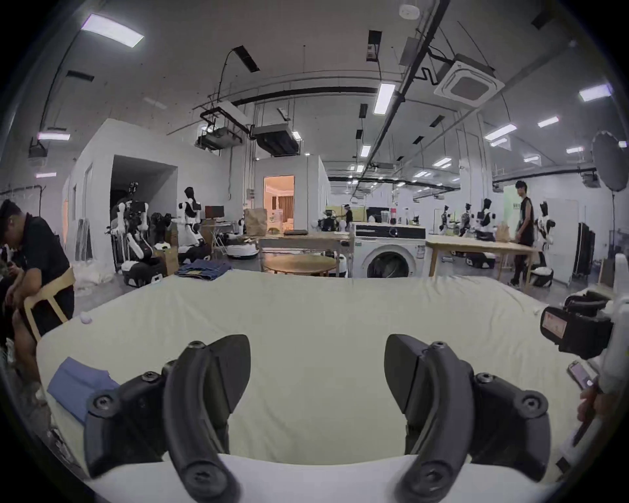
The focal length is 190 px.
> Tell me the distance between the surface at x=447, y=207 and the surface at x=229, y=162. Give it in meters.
7.60 m
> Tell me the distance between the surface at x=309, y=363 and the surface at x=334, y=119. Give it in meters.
8.22 m
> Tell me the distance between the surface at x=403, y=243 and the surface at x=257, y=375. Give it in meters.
1.31 m
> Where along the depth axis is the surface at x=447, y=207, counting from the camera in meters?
5.28 m
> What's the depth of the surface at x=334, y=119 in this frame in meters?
6.30 m
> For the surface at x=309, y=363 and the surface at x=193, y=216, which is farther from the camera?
The surface at x=193, y=216
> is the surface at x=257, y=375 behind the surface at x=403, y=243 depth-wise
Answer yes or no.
No
